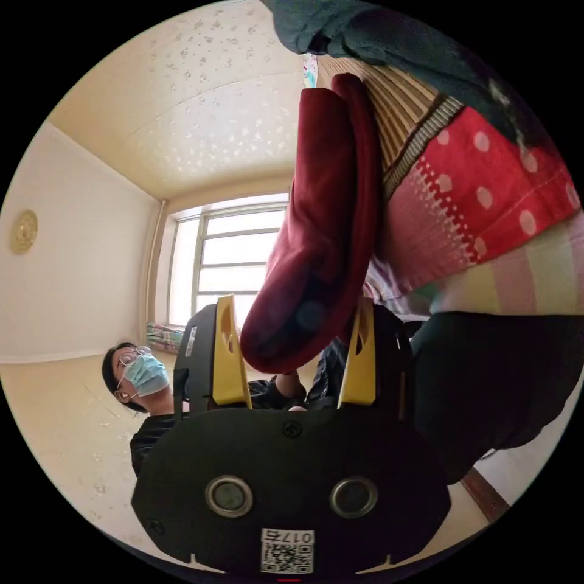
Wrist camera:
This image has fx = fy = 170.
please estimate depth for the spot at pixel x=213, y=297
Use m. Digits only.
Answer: 2.228
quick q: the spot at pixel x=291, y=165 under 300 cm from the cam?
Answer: yes
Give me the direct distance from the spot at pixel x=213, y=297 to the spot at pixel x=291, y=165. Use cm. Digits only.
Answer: 207.0
